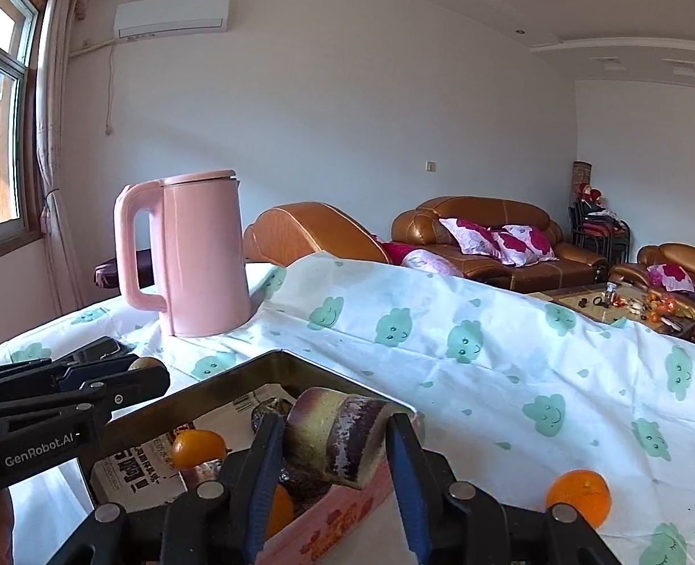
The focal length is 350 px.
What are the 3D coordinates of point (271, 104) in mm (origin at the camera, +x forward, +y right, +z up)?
(2255, -524, 1297)

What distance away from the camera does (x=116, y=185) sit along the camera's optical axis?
6.307 ft

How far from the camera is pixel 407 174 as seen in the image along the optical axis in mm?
2847

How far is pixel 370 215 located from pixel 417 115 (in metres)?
1.008

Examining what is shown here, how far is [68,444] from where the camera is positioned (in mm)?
91

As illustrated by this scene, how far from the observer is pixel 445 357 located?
38.4 centimetres

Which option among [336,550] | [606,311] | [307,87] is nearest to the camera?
[336,550]

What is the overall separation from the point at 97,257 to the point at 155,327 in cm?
208.1

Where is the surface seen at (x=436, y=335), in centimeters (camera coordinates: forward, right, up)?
(41.4, 10.8, -6.2)

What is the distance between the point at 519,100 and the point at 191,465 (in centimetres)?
421.4

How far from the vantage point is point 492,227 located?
9.567ft

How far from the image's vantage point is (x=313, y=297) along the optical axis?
19.62 inches

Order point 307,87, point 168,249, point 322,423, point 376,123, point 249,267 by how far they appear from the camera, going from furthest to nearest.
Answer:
point 376,123 > point 307,87 > point 249,267 > point 168,249 > point 322,423

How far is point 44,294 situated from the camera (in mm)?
1520

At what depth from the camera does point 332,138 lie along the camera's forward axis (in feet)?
8.241

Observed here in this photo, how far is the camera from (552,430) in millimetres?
254

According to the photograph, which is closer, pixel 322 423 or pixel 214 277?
pixel 322 423

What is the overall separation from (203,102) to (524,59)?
3.456 meters

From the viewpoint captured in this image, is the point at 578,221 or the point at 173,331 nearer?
the point at 173,331

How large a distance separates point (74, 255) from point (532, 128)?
14.433 feet

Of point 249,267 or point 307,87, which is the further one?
point 307,87

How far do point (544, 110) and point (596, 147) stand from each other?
93.0cm

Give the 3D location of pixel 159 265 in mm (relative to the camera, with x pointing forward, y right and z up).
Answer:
(413, -245, 30)
